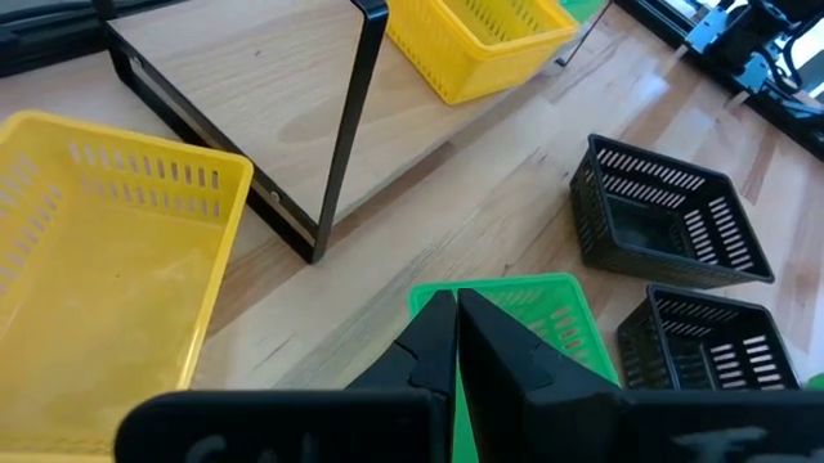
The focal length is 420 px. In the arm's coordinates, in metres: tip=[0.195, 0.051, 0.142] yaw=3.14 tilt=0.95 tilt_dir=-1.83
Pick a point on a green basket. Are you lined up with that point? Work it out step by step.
Green basket: pixel (528, 309)
Where the gripper would land if lowered vertically: (343, 407)
Offset right in the image ≈ 0.114 m
Offset up in the image ≈ 0.063 m
Image right, in the arm's axes = (cos(yaw), sin(yaw)) = (cos(3.14), sin(3.14)) = (-1.000, 0.002)
Image up, in the arm's axes = (-sin(yaw), cos(yaw)) = (-0.002, -1.000)
Move = offset right × image right + offset up × image up = 0.114 × (-1.000, 0.002) + 0.063 × (-0.002, -1.000) = (-0.114, -0.063) m
Target = tip + move = (0.195, 0.051) + (-0.114, -0.063) = (0.081, -0.012) m
Length of the move = √((-0.114)² + (-0.063)²) = 0.130 m
Lined up (within 0.02 m)? 0.130 ≥ 0.02, so no
